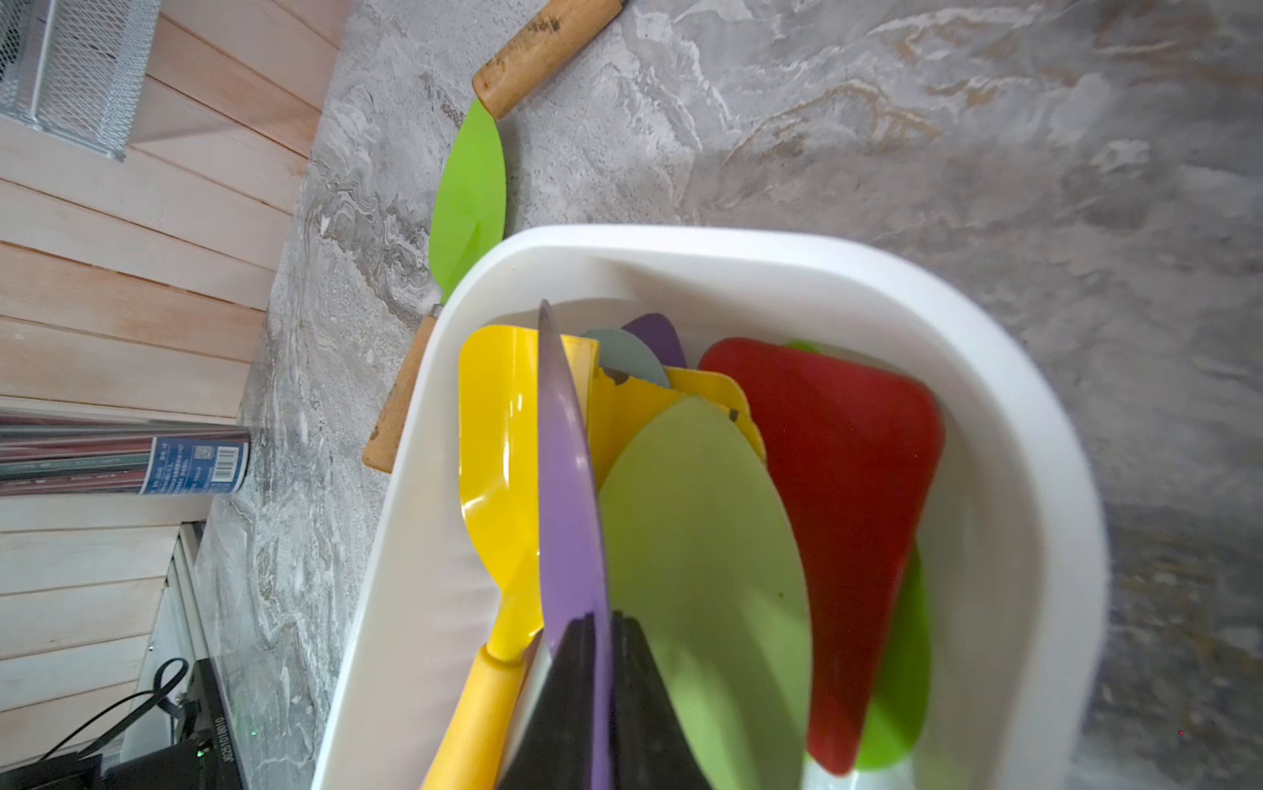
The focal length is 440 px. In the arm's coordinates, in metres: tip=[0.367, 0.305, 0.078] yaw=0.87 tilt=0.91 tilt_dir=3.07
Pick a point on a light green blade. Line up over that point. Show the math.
Light green blade: at (467, 226)
Where the gripper would land: (726, 592)
Gap right in the image ≈ -0.139 m
Gap up in the image ≈ 0.169 m
Image right, in the arm's axes = (cos(yaw), sin(yaw)) = (cos(0.87), sin(0.87)) = (0.645, 0.764)
Image up, in the arm's axes = (-sin(yaw), cos(yaw)) = (-0.764, 0.645)
Move = gap right · image right + gap up · image up = -0.139 · (0.645, 0.764) + 0.169 · (-0.764, 0.645) = (-0.219, 0.003) m
Goal = tip + move = (0.367, 0.305) + (-0.219, 0.003) = (0.148, 0.308) m
Length of the move = √((-0.219)² + 0.003²) = 0.219 m
Lined up to begin with (within 0.02 m)? 0.219 ≥ 0.02, so no
